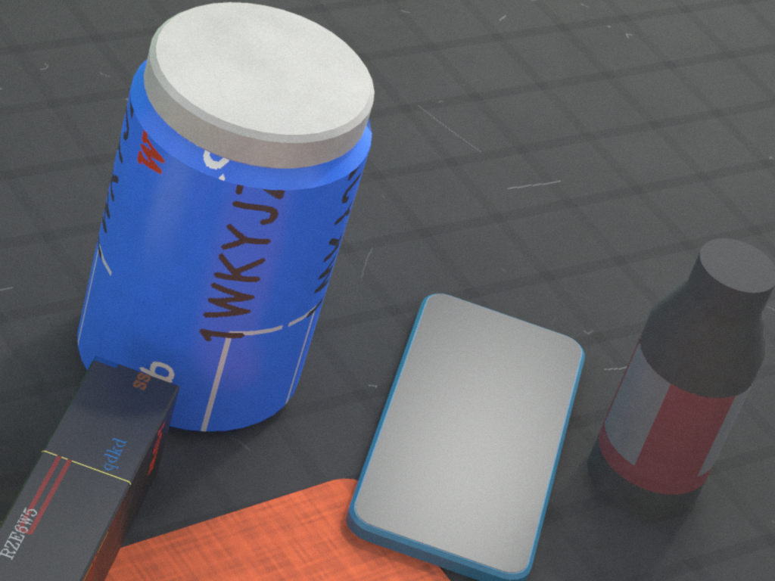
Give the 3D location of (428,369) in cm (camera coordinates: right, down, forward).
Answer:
(1.6, 3.2, 91.9)

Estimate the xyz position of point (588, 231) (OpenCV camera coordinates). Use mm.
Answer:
(90, -26, 1029)

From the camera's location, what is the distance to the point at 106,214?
0.842 metres

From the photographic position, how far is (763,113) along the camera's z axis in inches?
44.86

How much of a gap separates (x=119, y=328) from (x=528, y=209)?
0.819ft

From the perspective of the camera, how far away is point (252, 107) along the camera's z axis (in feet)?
2.591

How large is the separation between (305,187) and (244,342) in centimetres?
7.3

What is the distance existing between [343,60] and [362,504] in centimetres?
16.4

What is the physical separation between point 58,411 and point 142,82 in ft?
0.439

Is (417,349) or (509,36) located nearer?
(417,349)

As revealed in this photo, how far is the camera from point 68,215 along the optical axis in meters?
0.949

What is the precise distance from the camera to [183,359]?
841 millimetres

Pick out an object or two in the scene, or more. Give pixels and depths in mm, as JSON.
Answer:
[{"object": "phone", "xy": [468, 441], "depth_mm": 893}]

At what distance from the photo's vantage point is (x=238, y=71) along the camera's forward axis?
2.637 ft

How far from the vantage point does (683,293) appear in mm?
853

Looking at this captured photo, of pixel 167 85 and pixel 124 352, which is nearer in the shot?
pixel 167 85

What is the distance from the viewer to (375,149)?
1.037 m

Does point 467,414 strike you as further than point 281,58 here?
Yes
